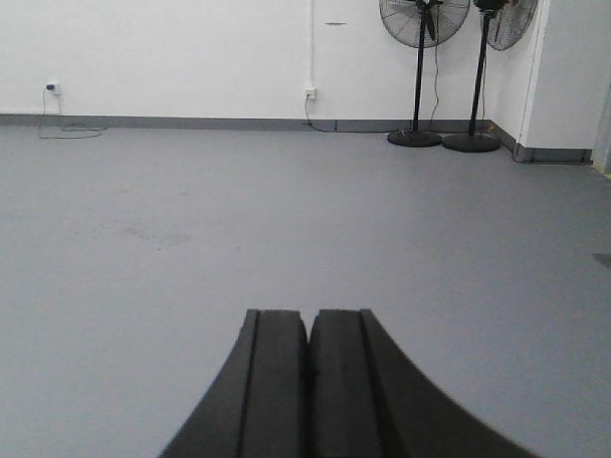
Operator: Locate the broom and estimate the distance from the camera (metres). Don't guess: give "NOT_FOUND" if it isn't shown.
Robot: NOT_FOUND
Operator: Distance from camera to the spot at pixel [398, 309]: does it exceed 0.8 m? Return a boolean.
Robot: True
Operator: Check whether the distance from the camera to the spot at pixel [40, 404] is below 0.65 m. Return a boolean.
Robot: False
Operator: What's the depth to the white corner column? Don't guess: give "NOT_FOUND" if it isn't shown.
Robot: Approximately 2.74 m.
